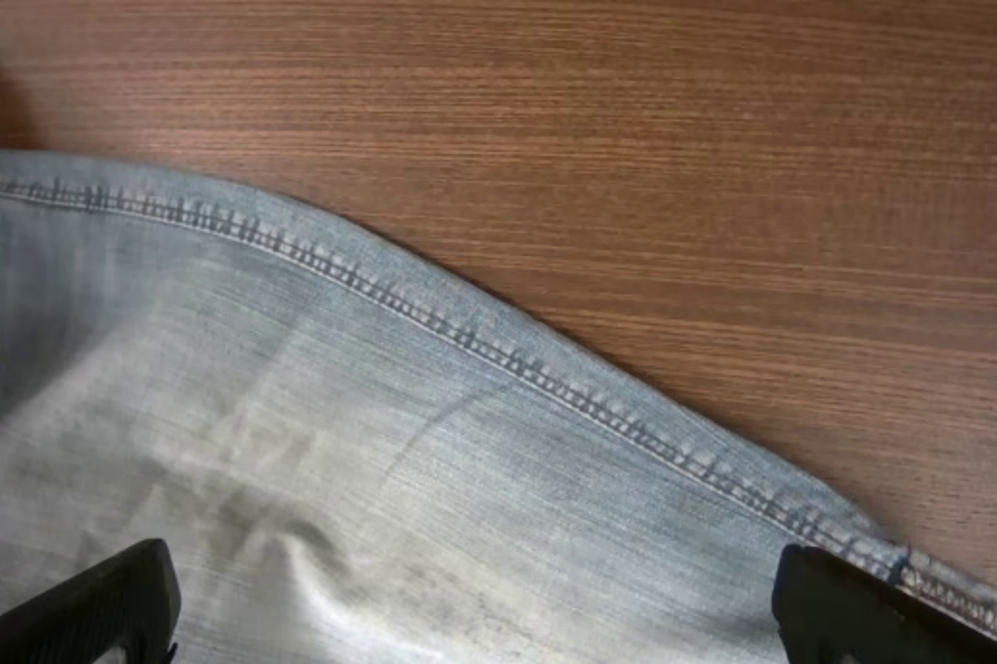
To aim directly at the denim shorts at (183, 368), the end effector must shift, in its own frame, down.
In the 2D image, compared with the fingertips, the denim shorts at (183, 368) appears higher.
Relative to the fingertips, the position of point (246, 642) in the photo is lower.
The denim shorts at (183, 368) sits 0.212 meters from the gripper's fingertips.
